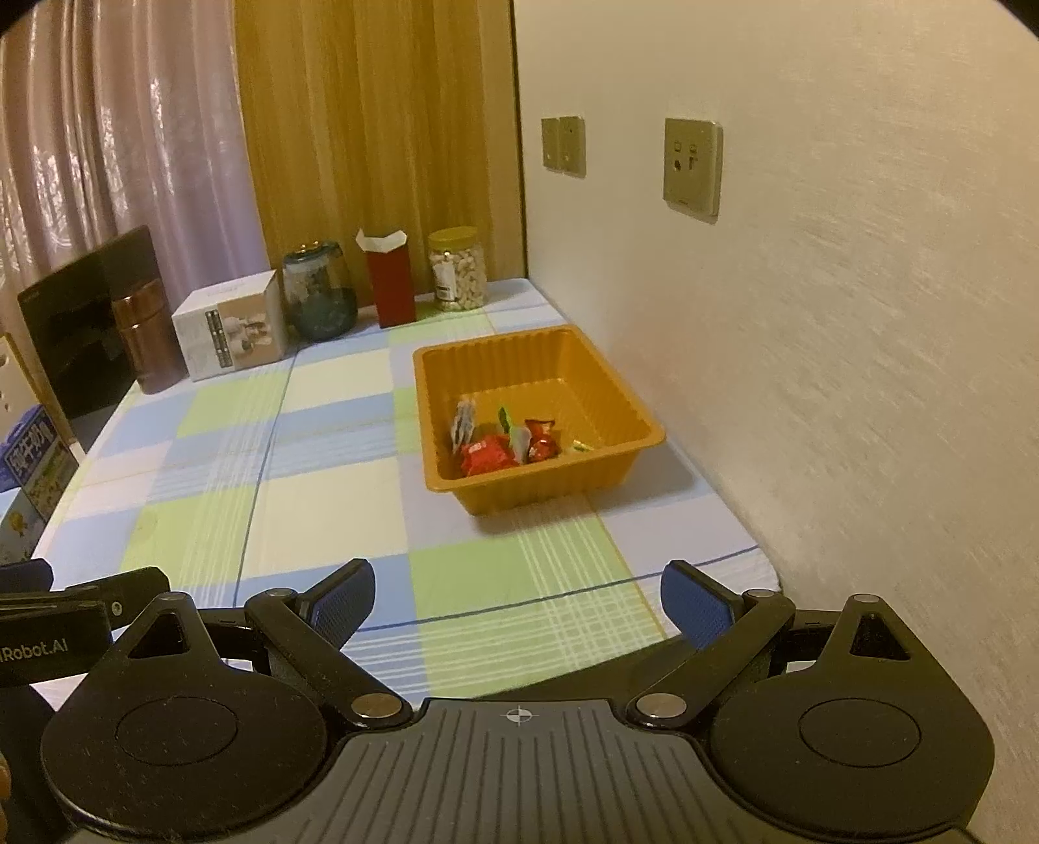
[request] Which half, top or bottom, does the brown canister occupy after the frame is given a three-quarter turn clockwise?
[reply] Bottom.
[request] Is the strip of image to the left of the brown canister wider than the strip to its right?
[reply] No.
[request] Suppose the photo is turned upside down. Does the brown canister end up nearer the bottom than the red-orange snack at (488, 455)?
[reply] Yes.
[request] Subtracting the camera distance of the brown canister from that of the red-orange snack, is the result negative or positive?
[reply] Negative.
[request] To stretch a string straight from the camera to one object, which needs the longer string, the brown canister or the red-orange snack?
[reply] The brown canister.
